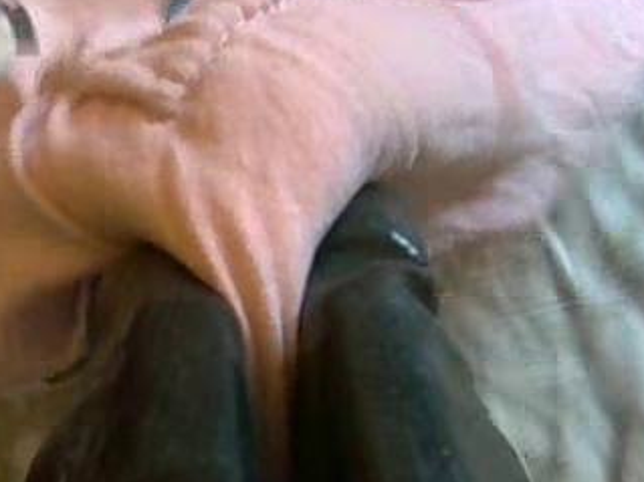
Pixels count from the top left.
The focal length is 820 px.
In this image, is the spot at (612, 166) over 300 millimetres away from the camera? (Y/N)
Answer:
Y
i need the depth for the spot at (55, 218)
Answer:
85 millimetres, roughly.
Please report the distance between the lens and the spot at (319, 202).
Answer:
The camera is 77 millimetres from the spot at (319, 202).
